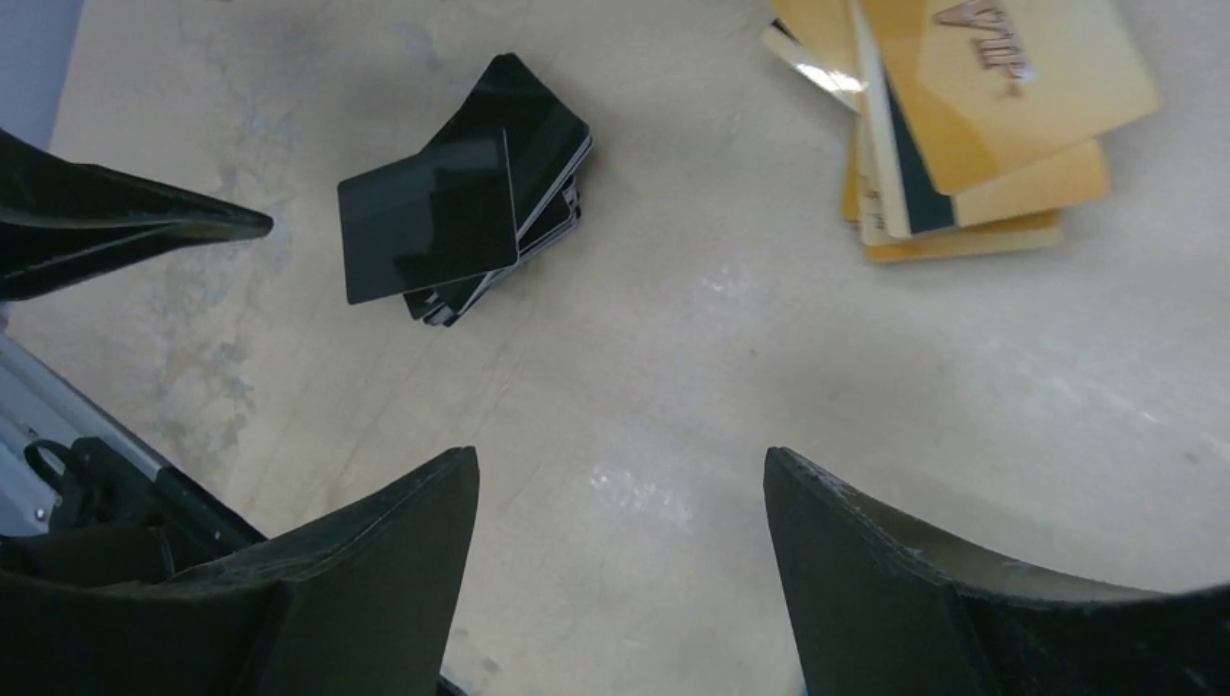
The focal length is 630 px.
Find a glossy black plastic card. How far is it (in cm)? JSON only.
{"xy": [428, 228], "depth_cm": 24.5}
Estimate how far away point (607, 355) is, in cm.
24.8
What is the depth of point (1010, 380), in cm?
19.3
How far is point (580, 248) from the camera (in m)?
0.254
